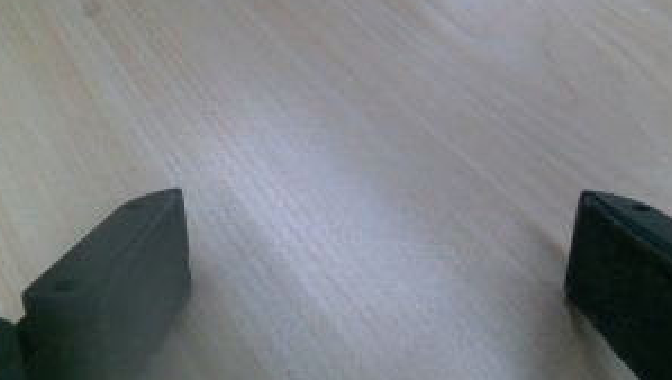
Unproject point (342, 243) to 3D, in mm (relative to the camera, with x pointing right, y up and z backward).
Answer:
(2, -12, -109)

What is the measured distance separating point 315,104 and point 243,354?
0.209ft

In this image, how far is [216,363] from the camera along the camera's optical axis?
0.317ft

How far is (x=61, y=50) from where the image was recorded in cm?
13.6

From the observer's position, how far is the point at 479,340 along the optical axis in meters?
0.099

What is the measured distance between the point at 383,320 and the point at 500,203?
0.039 metres

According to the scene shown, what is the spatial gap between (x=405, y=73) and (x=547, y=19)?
0.047 meters

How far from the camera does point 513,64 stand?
0.438ft

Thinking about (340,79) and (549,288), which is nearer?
(549,288)

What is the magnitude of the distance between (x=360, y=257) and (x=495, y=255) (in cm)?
3.0

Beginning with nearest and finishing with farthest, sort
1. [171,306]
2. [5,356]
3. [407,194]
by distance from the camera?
[5,356] → [171,306] → [407,194]

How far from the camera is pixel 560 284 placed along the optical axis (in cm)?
10.4

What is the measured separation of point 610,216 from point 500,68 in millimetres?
66

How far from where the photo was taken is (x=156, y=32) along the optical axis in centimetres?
14.0

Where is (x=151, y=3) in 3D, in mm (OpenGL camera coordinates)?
(-55, 56, -145)

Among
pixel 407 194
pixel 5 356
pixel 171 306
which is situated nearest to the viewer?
pixel 5 356

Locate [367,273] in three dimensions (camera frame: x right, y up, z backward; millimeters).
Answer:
(7, -18, -106)

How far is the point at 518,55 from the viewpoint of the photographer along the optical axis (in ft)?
0.443

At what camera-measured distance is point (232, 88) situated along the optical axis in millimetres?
130

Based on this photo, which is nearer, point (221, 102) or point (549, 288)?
point (549, 288)

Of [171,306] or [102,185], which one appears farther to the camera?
[102,185]

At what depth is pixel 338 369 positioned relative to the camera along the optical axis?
96 millimetres

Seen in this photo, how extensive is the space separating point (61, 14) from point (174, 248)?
10.1 cm
